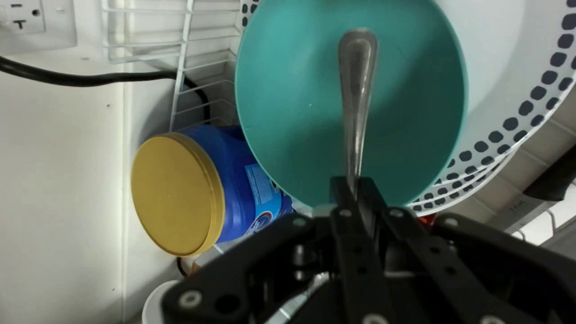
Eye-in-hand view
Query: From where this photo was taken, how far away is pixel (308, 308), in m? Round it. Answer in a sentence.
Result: Pixel (308, 308) sits 0.08 m from the camera.
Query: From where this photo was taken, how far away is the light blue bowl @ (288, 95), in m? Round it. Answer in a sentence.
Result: The light blue bowl @ (288, 95) sits 0.31 m from the camera.
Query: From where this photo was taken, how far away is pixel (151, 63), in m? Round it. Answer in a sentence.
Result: Pixel (151, 63) sits 0.37 m from the camera.
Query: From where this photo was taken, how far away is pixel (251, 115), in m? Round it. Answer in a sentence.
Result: Pixel (251, 115) sits 0.29 m from the camera.
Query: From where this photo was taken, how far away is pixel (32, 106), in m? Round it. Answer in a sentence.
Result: Pixel (32, 106) sits 0.32 m from the camera.
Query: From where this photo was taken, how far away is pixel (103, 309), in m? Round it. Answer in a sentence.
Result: Pixel (103, 309) sits 0.68 m from the camera.
